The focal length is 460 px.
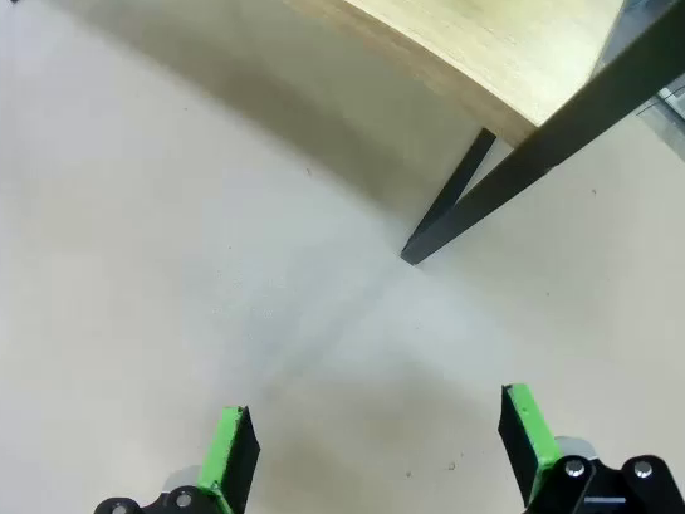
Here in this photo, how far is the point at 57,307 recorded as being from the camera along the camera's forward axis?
0.24 meters

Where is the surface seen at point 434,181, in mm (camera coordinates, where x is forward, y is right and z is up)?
(272, 56, 47)

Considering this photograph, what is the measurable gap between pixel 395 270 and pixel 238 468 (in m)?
0.17

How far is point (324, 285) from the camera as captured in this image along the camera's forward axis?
25.5cm

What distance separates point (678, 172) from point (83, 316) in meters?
0.45

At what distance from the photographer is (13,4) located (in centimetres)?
27.2

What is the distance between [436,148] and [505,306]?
10.7 centimetres

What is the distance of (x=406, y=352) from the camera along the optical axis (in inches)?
9.93

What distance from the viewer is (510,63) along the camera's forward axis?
107mm

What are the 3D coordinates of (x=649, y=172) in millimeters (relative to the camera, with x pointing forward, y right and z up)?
(292, 238, 67)

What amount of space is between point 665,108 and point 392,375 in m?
1.76

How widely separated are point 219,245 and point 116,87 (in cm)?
13.6

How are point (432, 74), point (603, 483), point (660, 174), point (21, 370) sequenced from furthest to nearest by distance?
point (660, 174) > point (21, 370) > point (432, 74) > point (603, 483)

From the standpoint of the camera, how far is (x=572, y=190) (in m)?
0.28

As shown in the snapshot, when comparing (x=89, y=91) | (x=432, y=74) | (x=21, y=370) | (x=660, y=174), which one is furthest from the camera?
(x=660, y=174)

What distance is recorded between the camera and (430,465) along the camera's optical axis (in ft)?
0.79

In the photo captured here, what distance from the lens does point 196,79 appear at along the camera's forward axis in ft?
0.89

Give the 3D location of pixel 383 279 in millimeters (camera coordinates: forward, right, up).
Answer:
(259, 24, -13)

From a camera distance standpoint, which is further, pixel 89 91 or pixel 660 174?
pixel 660 174

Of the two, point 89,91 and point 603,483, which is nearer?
point 603,483

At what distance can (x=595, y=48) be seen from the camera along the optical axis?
0.11m

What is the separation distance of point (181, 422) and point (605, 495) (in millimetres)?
220

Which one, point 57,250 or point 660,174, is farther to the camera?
point 660,174
